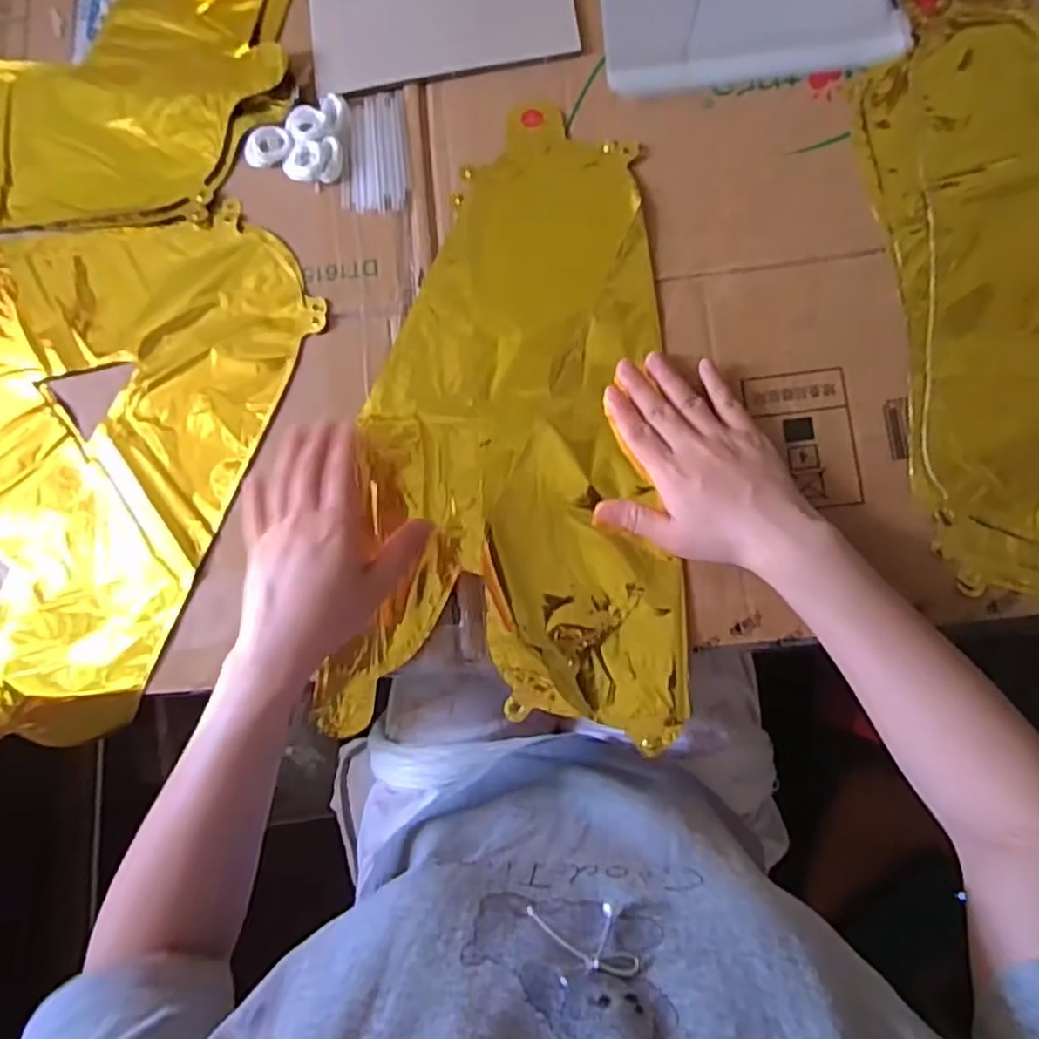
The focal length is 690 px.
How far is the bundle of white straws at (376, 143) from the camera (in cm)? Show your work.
Edges: (379, 92), (378, 213)
Physical size ≈ 8.7 cm
Apparent size = √((379 − 378)² + (213 − 92)²) = 121 px
Depth = focal length × physical size / apparent size = 690 × 8.7 / 121 = 49.6 cm
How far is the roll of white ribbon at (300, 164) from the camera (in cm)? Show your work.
Edges: (306, 139), (306, 182)
Physical size ≈ 3.1 cm
Apparent size = 182 − 139 = 43 px
Depth = focal length × physical size / apparent size = 690 × 3.1 / 43 = 49.7 cm
